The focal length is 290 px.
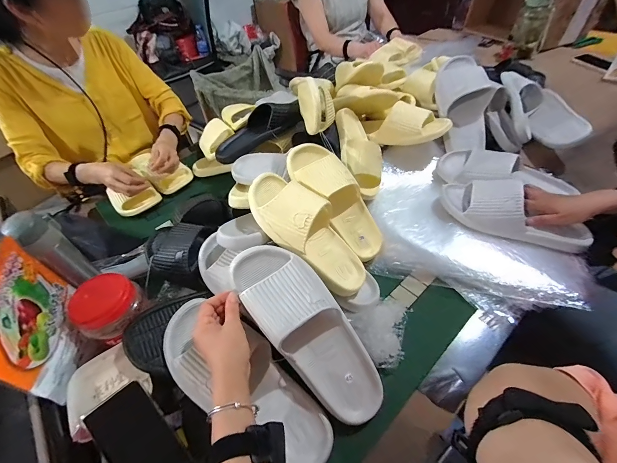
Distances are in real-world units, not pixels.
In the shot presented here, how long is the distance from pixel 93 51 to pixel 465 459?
1155mm

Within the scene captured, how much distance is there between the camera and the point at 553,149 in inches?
29.63

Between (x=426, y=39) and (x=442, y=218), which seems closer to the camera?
(x=442, y=218)

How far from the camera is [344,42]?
1.353 metres

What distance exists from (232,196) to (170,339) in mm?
293

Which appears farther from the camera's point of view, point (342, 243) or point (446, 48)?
point (446, 48)

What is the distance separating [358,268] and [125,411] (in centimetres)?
39.4

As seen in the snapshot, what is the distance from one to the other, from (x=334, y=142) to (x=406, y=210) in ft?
0.721

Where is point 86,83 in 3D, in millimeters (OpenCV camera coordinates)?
(-617, -412, 818)

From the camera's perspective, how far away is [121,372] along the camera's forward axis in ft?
1.428

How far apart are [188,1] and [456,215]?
254.2 cm

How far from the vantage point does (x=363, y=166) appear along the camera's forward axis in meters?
0.621

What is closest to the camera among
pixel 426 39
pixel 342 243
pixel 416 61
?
pixel 342 243

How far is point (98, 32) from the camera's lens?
0.825 meters

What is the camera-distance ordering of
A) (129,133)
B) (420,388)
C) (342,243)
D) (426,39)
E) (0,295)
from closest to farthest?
(0,295)
(420,388)
(342,243)
(129,133)
(426,39)

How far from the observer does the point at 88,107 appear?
0.837m

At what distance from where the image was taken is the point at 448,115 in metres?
0.714

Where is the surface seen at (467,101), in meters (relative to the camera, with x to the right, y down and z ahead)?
(0.374, -0.305, 0.693)

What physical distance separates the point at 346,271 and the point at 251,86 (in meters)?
1.376

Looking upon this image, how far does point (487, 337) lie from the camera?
0.469 metres

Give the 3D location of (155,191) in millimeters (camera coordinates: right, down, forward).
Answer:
(-408, -108, 787)

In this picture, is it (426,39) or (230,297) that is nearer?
(230,297)

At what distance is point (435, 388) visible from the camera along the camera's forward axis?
1.462 ft
